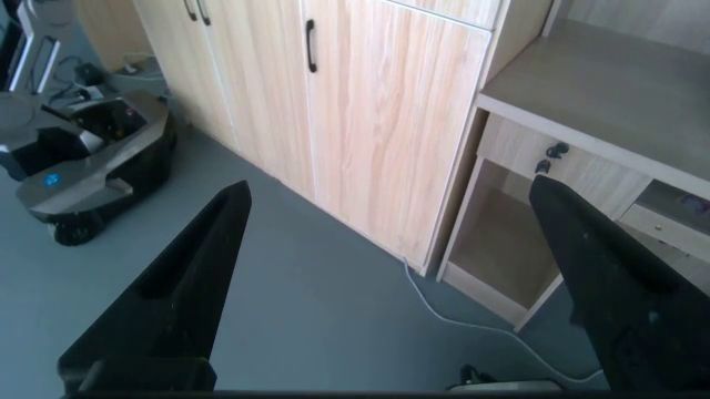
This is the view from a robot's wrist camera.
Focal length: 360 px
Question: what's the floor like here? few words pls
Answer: Plain, smooth grey floor

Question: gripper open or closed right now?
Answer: The gripper is open, with a wide gap between its two black fingers.

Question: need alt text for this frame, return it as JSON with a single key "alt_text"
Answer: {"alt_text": "Wrist camera view past two black gripper fingers toward light wood cabinets, a desk with drawers, and a wheeled robot base at left."}

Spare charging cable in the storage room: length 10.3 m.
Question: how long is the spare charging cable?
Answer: The spare charging cable is 10.3 m long.

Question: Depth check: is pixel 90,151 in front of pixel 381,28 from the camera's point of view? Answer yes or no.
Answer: No.

